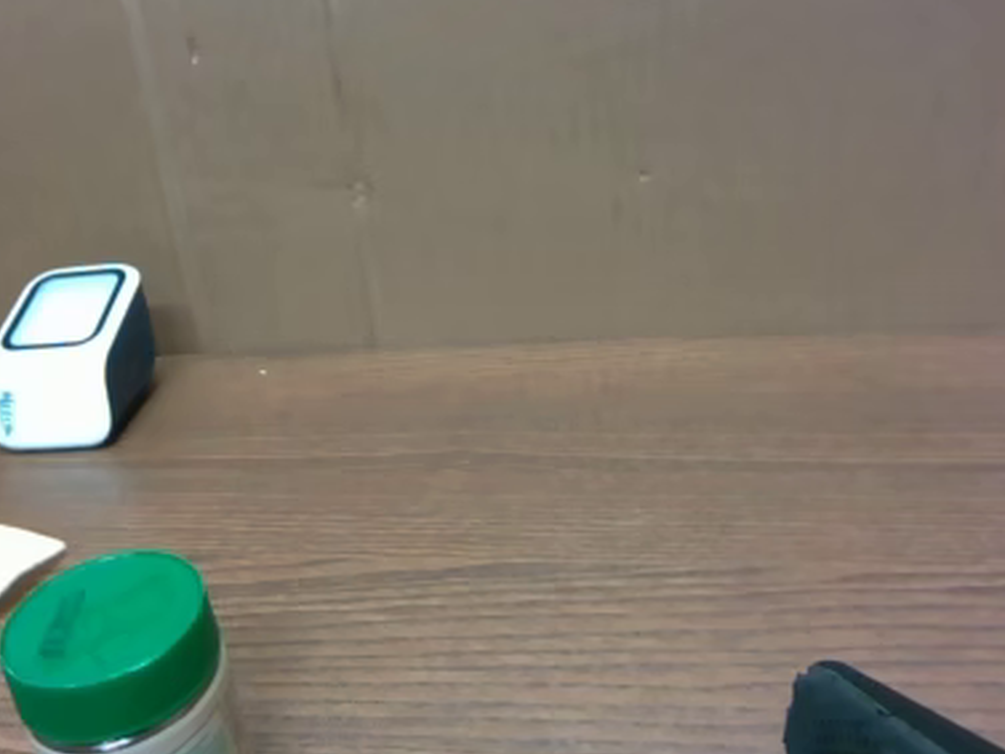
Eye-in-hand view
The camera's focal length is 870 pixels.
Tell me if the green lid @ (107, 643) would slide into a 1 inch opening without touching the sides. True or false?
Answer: False
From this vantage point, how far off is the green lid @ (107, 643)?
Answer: Roughly 263 millimetres from the viewpoint.
